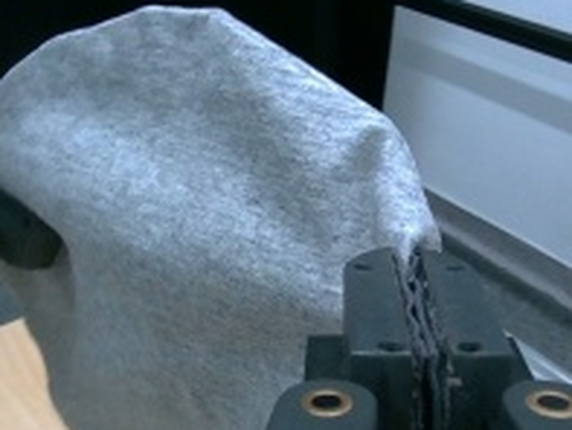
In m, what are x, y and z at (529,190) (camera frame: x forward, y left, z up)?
(1.577, -0.629, 0.064)

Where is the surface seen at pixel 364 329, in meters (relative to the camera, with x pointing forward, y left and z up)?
(0.081, -0.010, -0.015)

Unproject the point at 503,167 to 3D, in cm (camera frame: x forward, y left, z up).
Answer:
(162.1, -57.3, 12.6)

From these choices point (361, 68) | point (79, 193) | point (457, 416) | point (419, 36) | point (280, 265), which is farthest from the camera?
point (419, 36)

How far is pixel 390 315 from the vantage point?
0.279ft

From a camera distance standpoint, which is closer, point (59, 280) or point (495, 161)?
point (59, 280)

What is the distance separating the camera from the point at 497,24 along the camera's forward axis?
115.9 cm

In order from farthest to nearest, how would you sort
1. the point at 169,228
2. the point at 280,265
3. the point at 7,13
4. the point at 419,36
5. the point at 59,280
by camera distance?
the point at 419,36 > the point at 7,13 > the point at 59,280 > the point at 169,228 > the point at 280,265

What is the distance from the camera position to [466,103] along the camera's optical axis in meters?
1.653

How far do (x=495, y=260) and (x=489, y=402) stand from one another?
5.615 ft

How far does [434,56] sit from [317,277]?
5.431ft

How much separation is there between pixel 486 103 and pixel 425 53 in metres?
0.229

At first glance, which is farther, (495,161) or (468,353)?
(495,161)

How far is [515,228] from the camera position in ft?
5.440

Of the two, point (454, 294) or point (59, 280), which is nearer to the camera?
point (454, 294)

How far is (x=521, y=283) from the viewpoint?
63.03 inches

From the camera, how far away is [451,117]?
5.627ft

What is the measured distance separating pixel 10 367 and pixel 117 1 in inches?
43.06

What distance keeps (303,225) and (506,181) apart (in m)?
1.598

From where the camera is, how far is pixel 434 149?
1809mm

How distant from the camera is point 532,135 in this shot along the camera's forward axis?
1518mm

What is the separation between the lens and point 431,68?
1713mm

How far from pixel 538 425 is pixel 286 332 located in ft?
0.299
